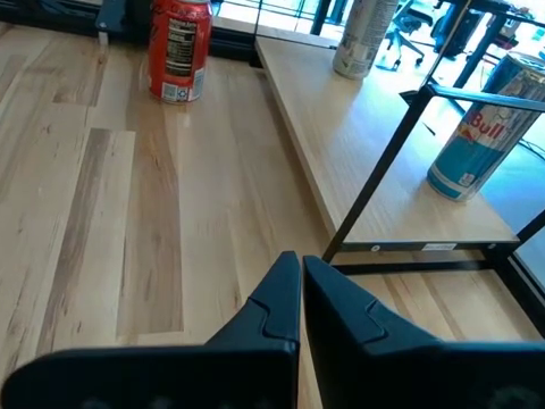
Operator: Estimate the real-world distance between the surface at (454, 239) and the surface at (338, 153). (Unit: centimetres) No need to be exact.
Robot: 14 centimetres
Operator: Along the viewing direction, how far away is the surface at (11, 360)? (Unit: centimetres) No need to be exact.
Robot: 21 centimetres
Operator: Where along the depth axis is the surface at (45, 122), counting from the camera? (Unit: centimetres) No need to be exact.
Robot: 37 centimetres
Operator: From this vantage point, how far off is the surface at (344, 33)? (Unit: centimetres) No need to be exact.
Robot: 52 centimetres
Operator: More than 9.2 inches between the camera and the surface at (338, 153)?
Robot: Yes
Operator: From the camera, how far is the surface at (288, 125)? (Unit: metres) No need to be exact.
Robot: 0.41 metres
